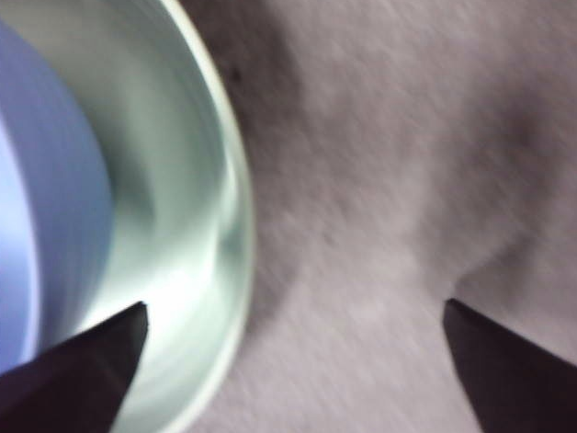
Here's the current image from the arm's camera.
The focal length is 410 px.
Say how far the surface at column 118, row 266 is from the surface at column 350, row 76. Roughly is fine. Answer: About 11 cm apart.
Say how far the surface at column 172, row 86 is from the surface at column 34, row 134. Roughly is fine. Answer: About 5 cm apart.
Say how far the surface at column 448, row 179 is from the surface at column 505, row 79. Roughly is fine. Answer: About 3 cm apart.
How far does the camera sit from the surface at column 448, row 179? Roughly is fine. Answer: It's about 12 cm away.
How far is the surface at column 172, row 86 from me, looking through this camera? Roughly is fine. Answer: It's about 14 cm away.
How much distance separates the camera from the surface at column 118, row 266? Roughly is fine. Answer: Depth: 16 cm.
